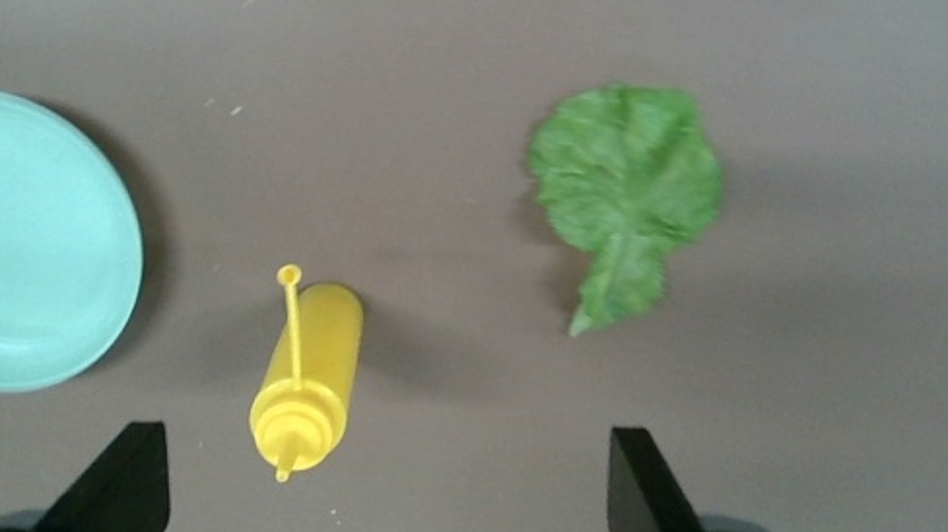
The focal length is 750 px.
Scanning the photo from right to left, which object comes up first: the green lettuce leaf or the yellow squeeze bottle @ (300, 408)? Return JSON. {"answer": "the green lettuce leaf"}
Which direction, right or left from the camera's perspective, does the green lettuce leaf travel if someone pushes it directly toward the yellow squeeze bottle @ (300, 408)? Return JSON. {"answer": "left"}
